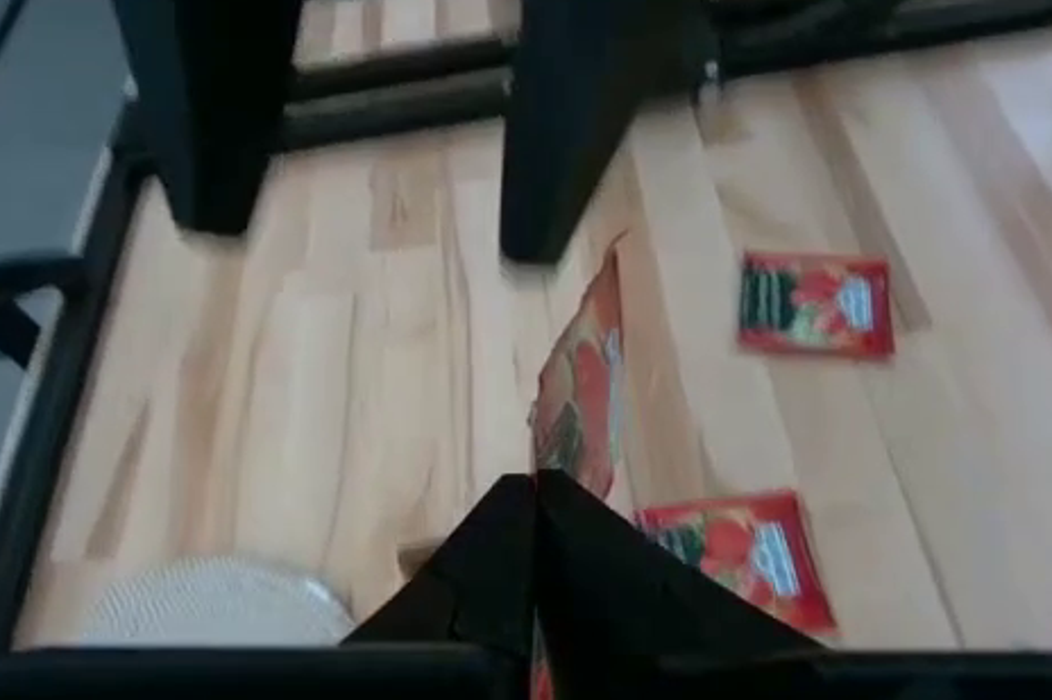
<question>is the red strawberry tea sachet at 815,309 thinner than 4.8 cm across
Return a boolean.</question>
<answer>false</answer>
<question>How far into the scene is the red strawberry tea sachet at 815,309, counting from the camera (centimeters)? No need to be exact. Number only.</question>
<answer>39</answer>
